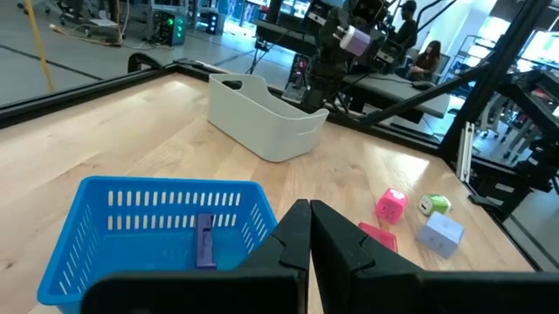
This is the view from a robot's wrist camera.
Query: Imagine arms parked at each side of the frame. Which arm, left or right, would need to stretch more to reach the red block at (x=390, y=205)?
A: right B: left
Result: B: left
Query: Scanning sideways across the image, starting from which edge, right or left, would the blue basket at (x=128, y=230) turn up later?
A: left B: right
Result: B: right
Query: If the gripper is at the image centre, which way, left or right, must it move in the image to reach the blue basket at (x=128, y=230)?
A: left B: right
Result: A: left
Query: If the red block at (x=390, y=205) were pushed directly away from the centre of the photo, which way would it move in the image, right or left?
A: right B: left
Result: A: right
